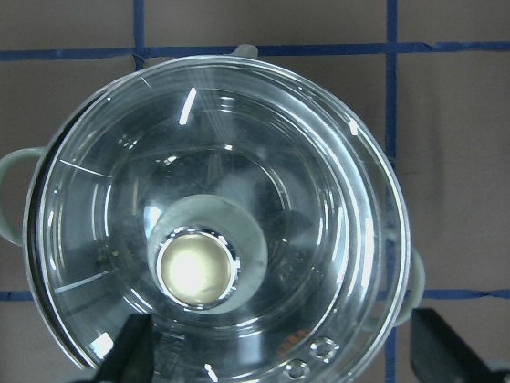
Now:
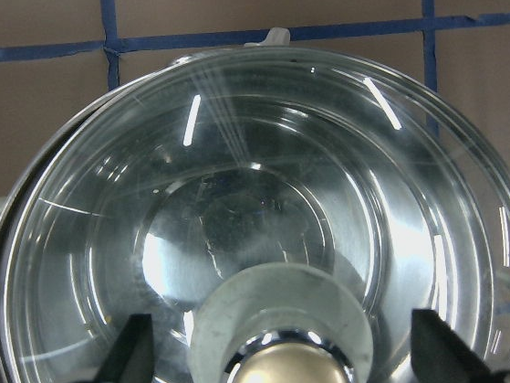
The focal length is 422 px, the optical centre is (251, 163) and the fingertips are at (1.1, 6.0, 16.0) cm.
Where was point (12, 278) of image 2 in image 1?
[47, 195]
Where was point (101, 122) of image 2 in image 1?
[111, 98]
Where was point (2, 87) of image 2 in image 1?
[58, 78]
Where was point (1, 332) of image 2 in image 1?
[37, 233]
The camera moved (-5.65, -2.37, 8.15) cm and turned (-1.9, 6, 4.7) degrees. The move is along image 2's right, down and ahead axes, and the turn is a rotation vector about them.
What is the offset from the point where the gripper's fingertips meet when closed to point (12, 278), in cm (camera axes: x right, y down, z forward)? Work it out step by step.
Match in image 1: (47, 195)
Lens distortion: small
With the camera's turn undone = (47, 195) rotated by (1.9, -6, -4.7) degrees = (-7, 202)
Disparity in y = 202 - 278 = -76 px
Pixels from centre = 202 - 163 = 39 px
Depth = (focal length × move down - pixels from centre × move ahead) / disparity = (422 × (-2.37) - 39 × 8.15) / (-76) = (-1000.14 - 317.85) / (-76) = -1317.99 / (-76) = 17.3 cm
Right of the camera = (x - centre x) × depth / focal length = (12 - 251) × 17.3 / 422 = -9.8 cm
Down from the camera = (y - centre y) × depth / focal length = (278 - 163) × 17.3 / 422 = 4.7 cm
From the fingertips = (right, down, depth) - fingertips = (-9.8, 4.7, 17.3) - (1.1, 6.0, 16.0) = (-10.9, -1.3, 1.3) cm
Between the fingers? no
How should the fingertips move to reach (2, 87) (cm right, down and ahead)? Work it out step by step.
Match in image 1: (58, 78)
Lens distortion: small
With the camera's turn undone = (58, 78) rotated by (1.9, -6, -4.7) degrees = (-7, 77)
Disparity in y = 77 - 87 = -10 px
Pixels from centre = 77 - 163 = -86 px
Depth = (focal length × move down - pixels from centre × move ahead) / disparity = (422 × (-2.37) - (-86) × 8.15) / (-10) = (-1000.14 - (-700.9)) / (-10) = -299.24 / (-10) = 29.9 cm
Right of the camera = (x - centre x) × depth / focal length = (2 - 251) × 29.9 / 422 = -17.6 cm
Down from the camera = (y - centre y) × depth / focal length = (87 - 163) × 29.9 / 422 = -5.4 cm
From the fingertips = (right, down, depth) - fingertips = (-17.6, -5.4, 29.9) - (1.1, 6.0, 16.0) = (-18.7, -11.4, 13.9) cm
Between the fingers? no
